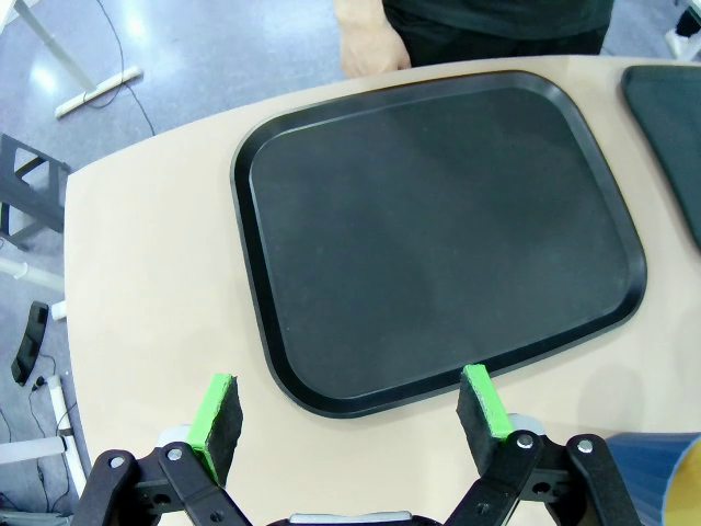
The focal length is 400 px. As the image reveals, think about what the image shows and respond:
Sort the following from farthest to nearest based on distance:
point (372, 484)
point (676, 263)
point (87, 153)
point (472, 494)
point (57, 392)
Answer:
point (87, 153) → point (57, 392) → point (676, 263) → point (372, 484) → point (472, 494)

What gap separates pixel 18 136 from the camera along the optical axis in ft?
4.72

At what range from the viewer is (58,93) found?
1.48 meters

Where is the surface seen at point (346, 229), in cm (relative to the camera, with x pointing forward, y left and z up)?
(32.0, 0.2, 3.3)

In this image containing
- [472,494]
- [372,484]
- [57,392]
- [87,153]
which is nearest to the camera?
[472,494]

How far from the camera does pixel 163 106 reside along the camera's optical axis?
1394 mm

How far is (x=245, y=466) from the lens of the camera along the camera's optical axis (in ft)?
0.93

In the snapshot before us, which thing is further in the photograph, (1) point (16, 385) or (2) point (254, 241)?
(1) point (16, 385)

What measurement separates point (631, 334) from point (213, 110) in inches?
58.62

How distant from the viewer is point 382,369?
293 millimetres

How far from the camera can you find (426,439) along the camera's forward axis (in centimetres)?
28.4

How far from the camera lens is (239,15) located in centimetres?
150.4

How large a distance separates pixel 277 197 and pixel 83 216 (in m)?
0.21

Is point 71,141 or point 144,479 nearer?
point 144,479

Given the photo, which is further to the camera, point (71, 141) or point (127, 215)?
point (71, 141)

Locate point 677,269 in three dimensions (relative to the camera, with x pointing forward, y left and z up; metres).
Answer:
(0.306, -0.334, 0.001)

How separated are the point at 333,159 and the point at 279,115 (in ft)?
0.21

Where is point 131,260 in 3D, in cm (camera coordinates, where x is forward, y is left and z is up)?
(32.6, 19.9, 0.9)

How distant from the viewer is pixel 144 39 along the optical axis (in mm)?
1514

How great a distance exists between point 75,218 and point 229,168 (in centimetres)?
17.8

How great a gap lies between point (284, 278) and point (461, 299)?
5.56 inches

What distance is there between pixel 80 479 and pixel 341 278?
1381 mm

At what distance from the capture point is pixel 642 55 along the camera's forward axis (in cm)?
138.7
